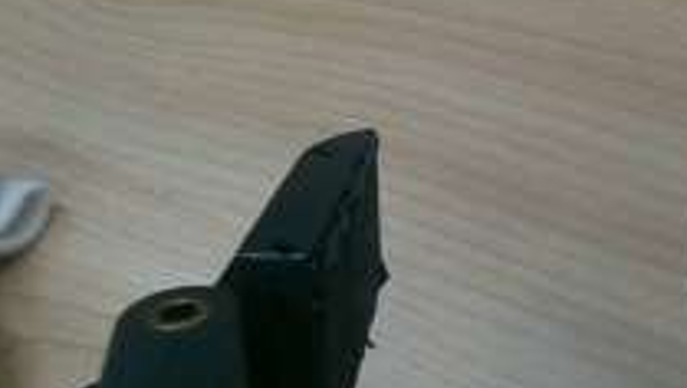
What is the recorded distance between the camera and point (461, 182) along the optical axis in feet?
0.524

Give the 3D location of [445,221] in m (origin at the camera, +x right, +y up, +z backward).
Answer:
(0.022, -0.006, -0.156)

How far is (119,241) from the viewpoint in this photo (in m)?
0.174

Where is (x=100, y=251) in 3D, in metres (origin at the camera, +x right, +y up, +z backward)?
(-0.053, -0.012, -0.174)

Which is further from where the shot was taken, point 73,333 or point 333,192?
point 73,333

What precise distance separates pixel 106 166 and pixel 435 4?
93 millimetres

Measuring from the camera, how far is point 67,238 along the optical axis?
0.583 ft

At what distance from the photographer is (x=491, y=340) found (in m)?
0.139

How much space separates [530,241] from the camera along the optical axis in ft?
0.485

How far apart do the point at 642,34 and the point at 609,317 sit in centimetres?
7.8

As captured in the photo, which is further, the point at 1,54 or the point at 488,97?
the point at 1,54

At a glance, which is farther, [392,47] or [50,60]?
[50,60]

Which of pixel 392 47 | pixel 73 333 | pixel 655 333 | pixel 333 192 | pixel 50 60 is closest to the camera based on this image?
pixel 333 192

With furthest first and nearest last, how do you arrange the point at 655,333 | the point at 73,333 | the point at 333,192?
the point at 73,333
the point at 655,333
the point at 333,192

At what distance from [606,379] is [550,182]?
0.045 meters

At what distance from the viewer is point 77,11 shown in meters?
0.225

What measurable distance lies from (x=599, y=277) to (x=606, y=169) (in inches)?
1.06

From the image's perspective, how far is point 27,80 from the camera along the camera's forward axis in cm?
21.1

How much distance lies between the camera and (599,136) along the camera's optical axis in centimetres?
15.7

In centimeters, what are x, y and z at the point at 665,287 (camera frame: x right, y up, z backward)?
(6.4, -1.9, -13.5)

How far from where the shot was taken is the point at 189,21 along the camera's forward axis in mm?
211

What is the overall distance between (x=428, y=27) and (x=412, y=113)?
3.0cm

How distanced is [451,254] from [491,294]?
0.012 m
